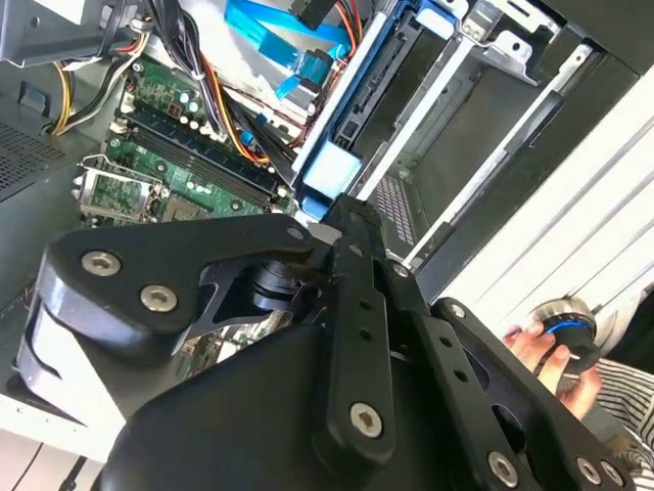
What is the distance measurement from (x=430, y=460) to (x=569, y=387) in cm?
47.2

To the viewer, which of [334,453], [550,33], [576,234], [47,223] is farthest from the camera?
[576,234]

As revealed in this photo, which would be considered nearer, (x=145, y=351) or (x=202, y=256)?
(x=145, y=351)

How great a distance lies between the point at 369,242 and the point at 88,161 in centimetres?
31.3

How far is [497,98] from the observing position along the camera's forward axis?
0.258 m

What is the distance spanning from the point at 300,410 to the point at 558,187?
0.382 m

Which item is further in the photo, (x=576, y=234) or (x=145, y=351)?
(x=576, y=234)

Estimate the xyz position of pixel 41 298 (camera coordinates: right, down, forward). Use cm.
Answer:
(-5.0, 1.0, 7.1)

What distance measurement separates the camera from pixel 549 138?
0.179 m

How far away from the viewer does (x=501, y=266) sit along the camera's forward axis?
42.0cm

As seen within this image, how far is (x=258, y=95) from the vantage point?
0.952 ft

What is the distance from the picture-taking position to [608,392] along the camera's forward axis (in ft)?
2.203

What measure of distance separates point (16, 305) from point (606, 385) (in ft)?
2.709

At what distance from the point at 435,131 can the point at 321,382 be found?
0.316m

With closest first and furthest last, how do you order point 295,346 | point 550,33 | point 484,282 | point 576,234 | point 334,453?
point 334,453 < point 295,346 < point 550,33 < point 576,234 < point 484,282

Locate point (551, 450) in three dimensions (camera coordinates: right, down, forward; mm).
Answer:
(49, 45, 87)

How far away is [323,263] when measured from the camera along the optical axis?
11.8cm

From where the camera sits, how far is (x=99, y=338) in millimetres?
69

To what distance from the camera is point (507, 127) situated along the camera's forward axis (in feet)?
0.659

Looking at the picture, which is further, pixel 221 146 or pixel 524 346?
pixel 524 346

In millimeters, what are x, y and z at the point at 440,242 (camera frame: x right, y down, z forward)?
(61, 0, 213)

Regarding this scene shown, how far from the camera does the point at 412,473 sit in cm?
6.9

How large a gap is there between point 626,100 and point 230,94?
32.0cm
